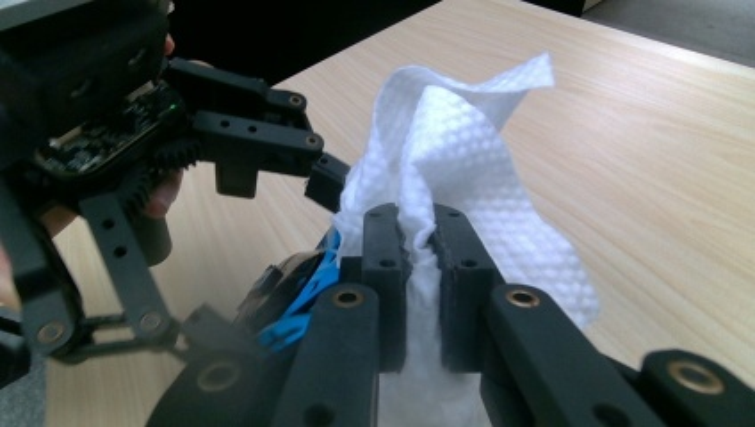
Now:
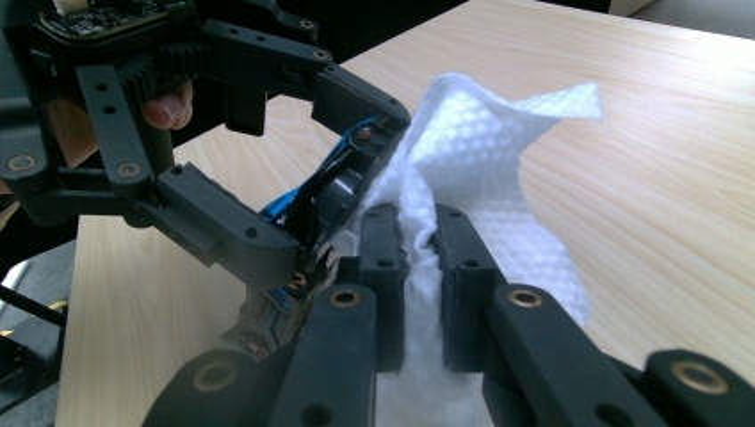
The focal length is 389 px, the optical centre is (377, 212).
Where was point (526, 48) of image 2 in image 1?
[510, 55]
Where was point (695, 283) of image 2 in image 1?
[665, 315]
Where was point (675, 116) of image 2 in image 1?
[652, 139]
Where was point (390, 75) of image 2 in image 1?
[374, 77]
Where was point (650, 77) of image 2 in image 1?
[630, 95]
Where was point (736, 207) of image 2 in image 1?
[704, 238]
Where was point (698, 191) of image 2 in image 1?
[671, 220]
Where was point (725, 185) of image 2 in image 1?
[695, 215]
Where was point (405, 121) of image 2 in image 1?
moved
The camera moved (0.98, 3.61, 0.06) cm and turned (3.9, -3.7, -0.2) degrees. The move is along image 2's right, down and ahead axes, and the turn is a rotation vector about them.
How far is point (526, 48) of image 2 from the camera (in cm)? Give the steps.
Same point in image 1: (510, 55)
Lens distortion: small
Corrected for the turn = (510, 55) rotated by (-3.9, 3.7, 0.2) degrees = (536, 82)
Shift in y = 82 - 48 = 34 px
Pixels from centre = 82 - 212 = -130 px
Depth = (focal length * move down - pixels from centre * move ahead) / shift = (389 * 3.61 - (-130) * 0.06) / 34 = (1404.29 - (-7.8)) / 34 = 1412.09 / 34 = 41.5 cm
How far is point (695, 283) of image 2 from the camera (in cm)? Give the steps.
Same point in image 1: (665, 315)
Lens distortion: small
Corrected for the turn = (665, 315) rotated by (-3.9, 3.7, 0.2) degrees = (712, 351)
Shift in y = 351 - 283 = 68 px
Pixels from centre = 351 - 212 = 139 px
Depth = (focal length * move down - pixels from centre * move ahead) / shift = (389 * 3.61 - 139 * 0.06) / 68 = (1404.29 - 8.34) / 68 = 1395.95 / 68 = 20.5 cm
